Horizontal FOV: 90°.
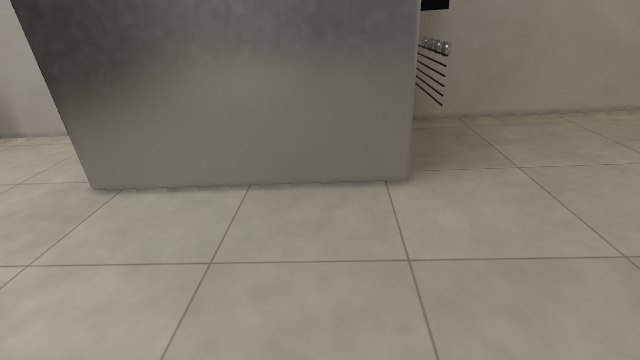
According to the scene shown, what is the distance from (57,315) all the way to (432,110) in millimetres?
2081

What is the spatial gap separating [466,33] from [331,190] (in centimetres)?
134.3

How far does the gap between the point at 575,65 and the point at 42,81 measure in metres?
3.42

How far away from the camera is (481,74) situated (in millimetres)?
2002

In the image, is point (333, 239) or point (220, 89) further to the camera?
point (220, 89)

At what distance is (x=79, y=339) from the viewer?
77.0 centimetres

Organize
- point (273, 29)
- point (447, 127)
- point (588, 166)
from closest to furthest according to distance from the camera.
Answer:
point (273, 29)
point (588, 166)
point (447, 127)

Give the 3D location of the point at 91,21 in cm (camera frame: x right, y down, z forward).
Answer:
(-82.1, -56.9, 115.5)

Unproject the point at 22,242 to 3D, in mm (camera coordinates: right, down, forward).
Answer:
(-1063, 223, 1149)

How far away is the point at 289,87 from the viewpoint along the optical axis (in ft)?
4.03

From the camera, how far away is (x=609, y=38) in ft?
6.17

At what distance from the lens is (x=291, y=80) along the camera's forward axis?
1215 millimetres

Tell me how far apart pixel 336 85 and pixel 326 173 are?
1.222 feet

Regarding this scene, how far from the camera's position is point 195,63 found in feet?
3.95

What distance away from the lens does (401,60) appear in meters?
1.17

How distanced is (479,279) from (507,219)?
34.1cm

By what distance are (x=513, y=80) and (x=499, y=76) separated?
9.4 centimetres

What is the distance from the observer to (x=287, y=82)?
1.22 meters

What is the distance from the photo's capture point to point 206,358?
2.317ft

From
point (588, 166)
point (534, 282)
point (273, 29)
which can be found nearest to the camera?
point (534, 282)

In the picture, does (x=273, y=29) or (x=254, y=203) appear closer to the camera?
(x=273, y=29)

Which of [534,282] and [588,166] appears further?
[588,166]

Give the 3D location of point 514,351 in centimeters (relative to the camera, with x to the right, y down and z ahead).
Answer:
(41.0, 36.2, 67.8)
